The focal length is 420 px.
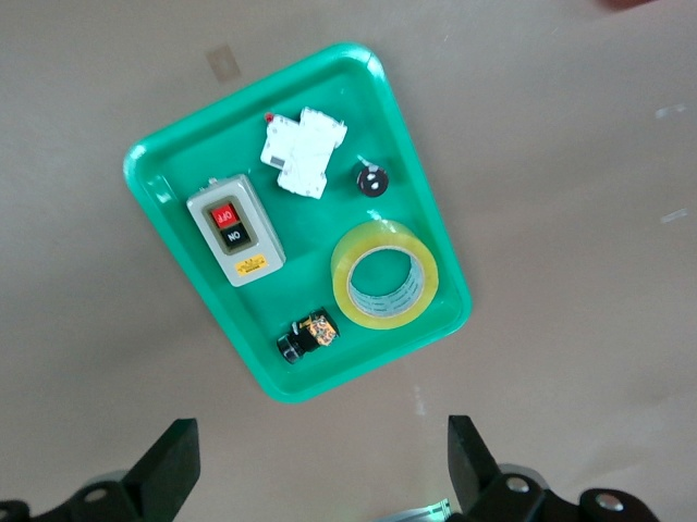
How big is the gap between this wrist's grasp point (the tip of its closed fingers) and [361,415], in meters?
0.41

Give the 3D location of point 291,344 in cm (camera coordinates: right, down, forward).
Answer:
(-6.8, 8.8, 47.4)

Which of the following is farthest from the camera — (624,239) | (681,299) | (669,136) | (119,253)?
(681,299)

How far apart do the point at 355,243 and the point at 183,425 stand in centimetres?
29.3

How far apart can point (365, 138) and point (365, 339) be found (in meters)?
0.23

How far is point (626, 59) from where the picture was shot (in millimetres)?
431

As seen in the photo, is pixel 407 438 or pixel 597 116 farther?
pixel 407 438

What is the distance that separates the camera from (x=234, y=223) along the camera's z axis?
389 millimetres

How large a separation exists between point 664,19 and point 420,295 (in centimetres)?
37.1

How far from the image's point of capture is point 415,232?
468 mm

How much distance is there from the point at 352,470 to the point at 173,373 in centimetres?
27.4

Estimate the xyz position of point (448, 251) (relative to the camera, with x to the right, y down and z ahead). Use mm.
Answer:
(104, -15, 458)

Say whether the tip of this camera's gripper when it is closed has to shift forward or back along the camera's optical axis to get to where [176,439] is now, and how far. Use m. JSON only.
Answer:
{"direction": "back", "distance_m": 0.032}

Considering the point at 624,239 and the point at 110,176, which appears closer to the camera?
the point at 110,176

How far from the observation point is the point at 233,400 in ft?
1.69

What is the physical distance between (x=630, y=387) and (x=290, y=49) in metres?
0.61

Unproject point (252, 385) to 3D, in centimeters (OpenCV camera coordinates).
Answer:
(-12.1, 14.6, 51.1)

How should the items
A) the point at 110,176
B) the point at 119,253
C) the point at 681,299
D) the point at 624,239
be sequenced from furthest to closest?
the point at 681,299 > the point at 624,239 > the point at 119,253 > the point at 110,176

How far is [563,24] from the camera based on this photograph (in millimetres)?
411

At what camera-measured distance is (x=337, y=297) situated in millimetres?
433

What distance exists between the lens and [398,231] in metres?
0.43

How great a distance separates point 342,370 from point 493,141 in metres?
0.30

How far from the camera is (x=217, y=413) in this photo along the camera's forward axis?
1.701ft

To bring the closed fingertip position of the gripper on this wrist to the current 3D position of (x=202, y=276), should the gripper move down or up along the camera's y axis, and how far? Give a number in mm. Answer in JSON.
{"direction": "up", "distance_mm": 51}

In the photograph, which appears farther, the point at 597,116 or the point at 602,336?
the point at 602,336

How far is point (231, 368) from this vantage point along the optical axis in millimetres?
499

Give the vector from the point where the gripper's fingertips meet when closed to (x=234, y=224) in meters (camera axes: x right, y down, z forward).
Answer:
(-0.098, -0.100, 0.225)
